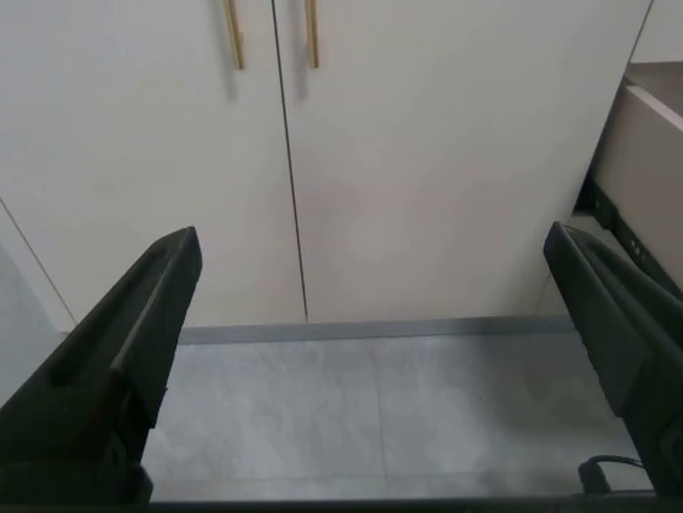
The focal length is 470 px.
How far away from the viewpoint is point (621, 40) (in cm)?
53.7

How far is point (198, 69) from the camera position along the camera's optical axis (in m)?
0.537

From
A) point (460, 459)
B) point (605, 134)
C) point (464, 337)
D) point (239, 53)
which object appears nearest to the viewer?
point (239, 53)

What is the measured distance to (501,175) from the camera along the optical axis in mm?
657

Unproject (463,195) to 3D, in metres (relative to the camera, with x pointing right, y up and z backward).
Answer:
(0.178, 0.088, -0.677)

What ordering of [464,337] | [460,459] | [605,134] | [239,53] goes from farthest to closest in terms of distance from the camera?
[464,337] > [460,459] > [605,134] > [239,53]

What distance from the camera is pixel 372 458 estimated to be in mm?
787

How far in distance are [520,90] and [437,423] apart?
569 mm

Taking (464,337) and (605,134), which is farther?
(464,337)

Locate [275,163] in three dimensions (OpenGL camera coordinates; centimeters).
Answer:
(-8.8, 12.5, -62.7)

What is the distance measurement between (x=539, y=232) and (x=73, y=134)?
0.675 meters

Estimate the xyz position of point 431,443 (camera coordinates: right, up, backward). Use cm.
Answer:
(15.8, -32.7, -80.3)

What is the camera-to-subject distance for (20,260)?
2.322 feet

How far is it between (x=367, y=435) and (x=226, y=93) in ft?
1.980

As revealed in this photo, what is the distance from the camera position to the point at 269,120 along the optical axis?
58.4 centimetres

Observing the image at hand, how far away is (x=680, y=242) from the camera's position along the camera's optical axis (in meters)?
0.514

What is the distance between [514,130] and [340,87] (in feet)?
0.775

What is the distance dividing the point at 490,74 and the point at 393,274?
0.347 metres

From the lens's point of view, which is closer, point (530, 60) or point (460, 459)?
point (530, 60)

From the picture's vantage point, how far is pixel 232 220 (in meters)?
0.685

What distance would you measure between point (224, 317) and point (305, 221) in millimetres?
261

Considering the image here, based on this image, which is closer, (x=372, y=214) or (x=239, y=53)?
(x=239, y=53)

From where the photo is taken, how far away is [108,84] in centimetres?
54.2
